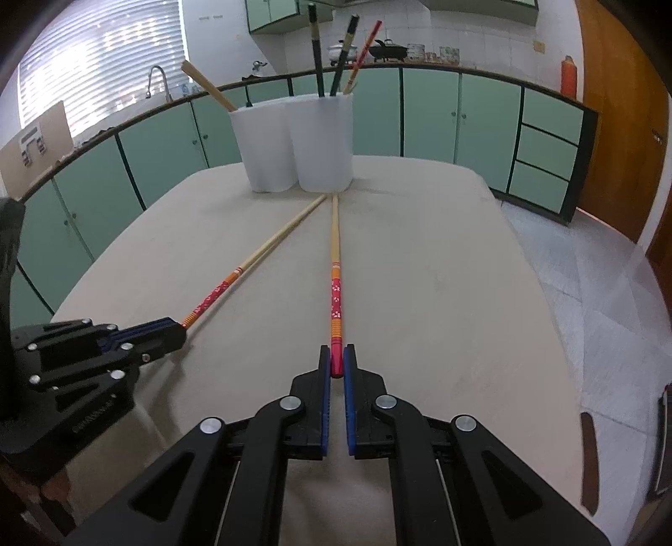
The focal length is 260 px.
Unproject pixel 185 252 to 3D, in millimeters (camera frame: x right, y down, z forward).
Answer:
(-166, -37, 248)

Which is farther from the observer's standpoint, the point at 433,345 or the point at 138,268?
the point at 138,268

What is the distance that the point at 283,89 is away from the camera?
157.9 centimetres

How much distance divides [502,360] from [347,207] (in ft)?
0.706

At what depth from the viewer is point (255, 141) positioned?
27.2cm

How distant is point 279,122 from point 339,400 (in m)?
0.287

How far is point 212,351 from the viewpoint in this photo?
15.6 cm

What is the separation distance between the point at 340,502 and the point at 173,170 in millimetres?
1686

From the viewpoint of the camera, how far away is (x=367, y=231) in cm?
23.8

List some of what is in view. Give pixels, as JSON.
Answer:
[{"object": "tiled floor", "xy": [588, 273]}]

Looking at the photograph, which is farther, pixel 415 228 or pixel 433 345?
pixel 415 228

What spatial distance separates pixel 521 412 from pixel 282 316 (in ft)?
0.544

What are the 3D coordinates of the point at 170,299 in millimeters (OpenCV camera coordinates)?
(-147, 12, 196)

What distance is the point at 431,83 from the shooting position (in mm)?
1089

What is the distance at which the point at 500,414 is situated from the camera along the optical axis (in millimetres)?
108

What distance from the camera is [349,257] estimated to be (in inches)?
8.36

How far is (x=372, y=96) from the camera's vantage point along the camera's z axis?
1.362 metres
